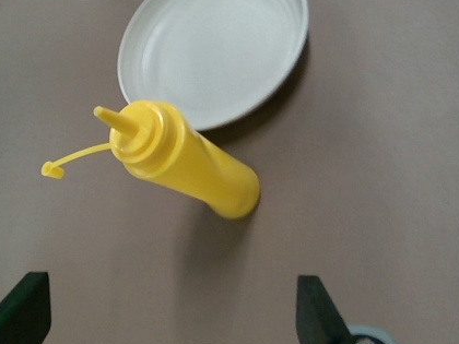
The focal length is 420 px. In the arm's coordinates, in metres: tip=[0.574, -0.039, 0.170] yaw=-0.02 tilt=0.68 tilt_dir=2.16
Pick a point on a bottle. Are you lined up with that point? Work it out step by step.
Bottle: pixel (162, 151)
Going straight down, the gripper lands at: (289, 300)
Gap right in the picture: about -0.021 m
Gap up in the picture: about 0.068 m
Picture right, in the arm's axes = (cos(yaw), sin(yaw)) = (cos(-0.02), sin(-0.02)) = (1.000, -0.020)
Picture up, in the arm's axes = (-sin(yaw), cos(yaw)) = (0.020, 1.000)
Move = gap right * picture right + gap up * picture up = -0.021 * (1.000, -0.020) + 0.068 * (0.020, 1.000) = (-0.020, 0.068) m
New position = tip + move = (0.574, -0.039) + (-0.020, 0.068) = (0.554, 0.029) m
Distance to move = sqrt((-0.020)^2 + 0.068^2) = 0.071 m
Lined up (within 0.02 m)? 0.071 >= 0.02, so no
